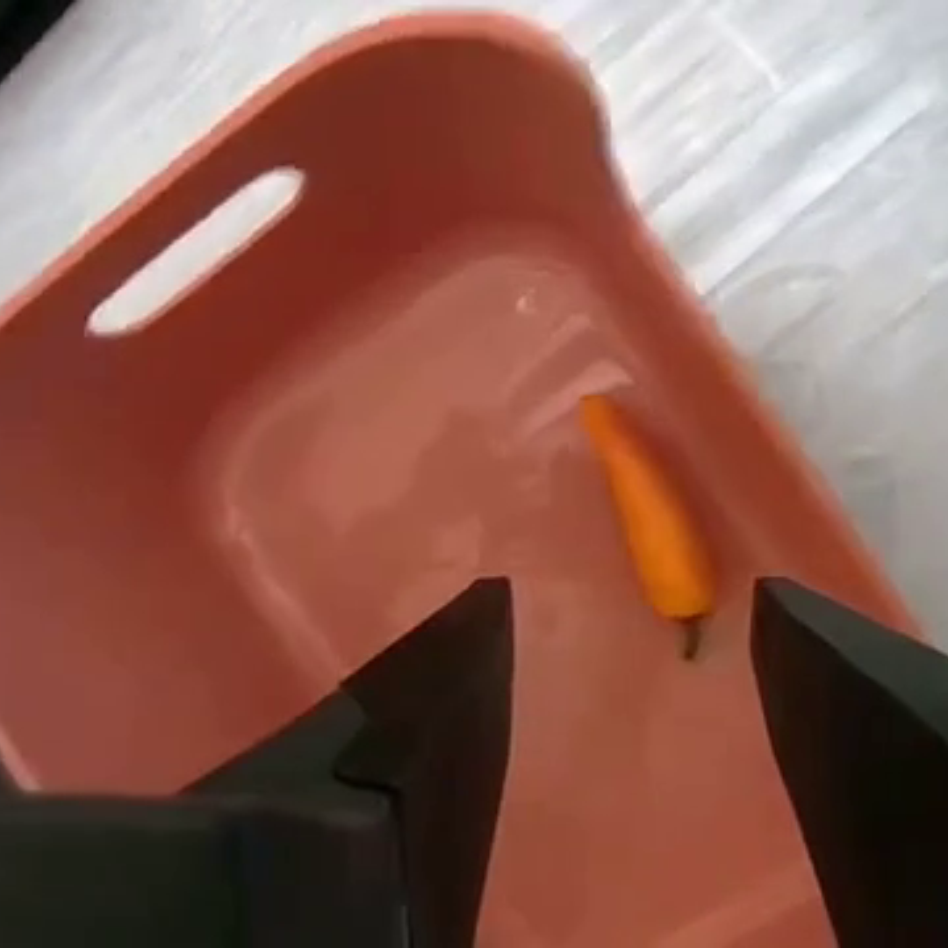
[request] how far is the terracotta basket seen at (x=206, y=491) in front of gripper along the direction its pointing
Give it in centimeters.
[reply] 10.5 cm along the approach axis.
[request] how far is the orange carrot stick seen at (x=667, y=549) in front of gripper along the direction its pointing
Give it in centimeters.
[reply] 7.7 cm along the approach axis.
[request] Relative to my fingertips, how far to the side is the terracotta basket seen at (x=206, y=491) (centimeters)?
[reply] 9.8 cm to the left or so.
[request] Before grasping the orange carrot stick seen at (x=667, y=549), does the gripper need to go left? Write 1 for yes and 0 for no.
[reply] 0
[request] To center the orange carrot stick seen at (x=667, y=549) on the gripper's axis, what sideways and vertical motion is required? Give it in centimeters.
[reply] Go 1.5 cm to the right and 2.3 cm down.
